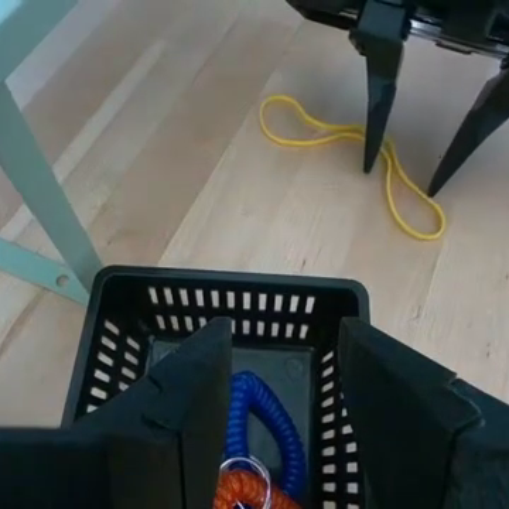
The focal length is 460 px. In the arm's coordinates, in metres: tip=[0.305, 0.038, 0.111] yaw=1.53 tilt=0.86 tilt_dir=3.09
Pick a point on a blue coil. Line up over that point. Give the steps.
Blue coil: pixel (255, 398)
Going straight down, the gripper lands at: (264, 420)
Gap right in the picture ~ -0.004 m
Gap up in the picture ~ 0.009 m
Picture right, in the arm's axes = (cos(yaw), sin(yaw)) = (cos(1.53), sin(1.53)) = (0.041, 0.999)
Picture up, in the arm's axes = (-sin(yaw), cos(yaw)) = (-0.999, 0.041)
Move = gap right * picture right + gap up * picture up = -0.004 * (0.041, 0.999) + 0.009 * (-0.999, 0.041) = (-0.009, -0.004) m
Target = tip + move = (0.305, 0.038) + (-0.009, -0.004) = (0.296, 0.034) m
Distance to move = sqrt((-0.009)**2 + (-0.004)**2) = 0.010 m
Lined up to begin with (within 0.02 m)? 0.010 < 0.02, so yes
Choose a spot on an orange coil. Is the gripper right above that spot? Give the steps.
Orange coil: pixel (242, 485)
Going straight down, the gripper lands at: (264, 420)
Gap right in the picture ~ -0.010 m
Gap up in the picture ~ -0.027 m
Picture right, in the arm's axes = (cos(yaw), sin(yaw)) = (cos(1.53), sin(1.53)) = (0.041, 0.999)
Picture up, in the arm's axes = (-sin(yaw), cos(yaw)) = (-0.999, 0.041)
Move = gap right * picture right + gap up * picture up = -0.010 * (0.041, 0.999) + (-0.027) * (-0.999, 0.041) = (0.027, -0.011) m
Target = tip + move = (0.305, 0.038) + (0.027, -0.011) = (0.332, 0.027) m
Distance to move = sqrt(0.027**2 + (-0.011)**2) = 0.029 m
Lined up (within 0.02 m)? 0.029 >= 0.02, so no
